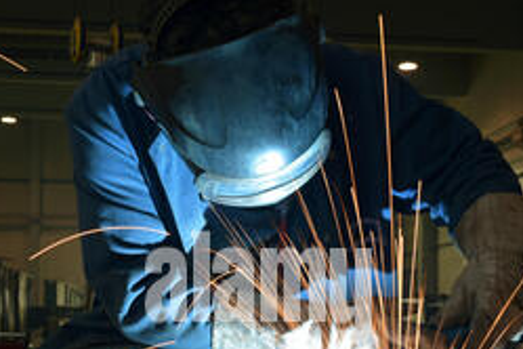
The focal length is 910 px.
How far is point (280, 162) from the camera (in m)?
1.325
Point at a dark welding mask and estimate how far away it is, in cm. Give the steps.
Position in the image: (244, 112)
Opposite edges: (162, 127), (326, 97)
Size in the image = sqrt((326 - 162)^2 + (127 - 97)^2) = 167 px
Actual size: about 23.2 cm
Distance from the camera = focal length * actual size / size in the image = 910 * 23.2 / 167 = 126.4 cm
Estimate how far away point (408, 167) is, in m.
1.588
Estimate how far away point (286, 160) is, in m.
1.331
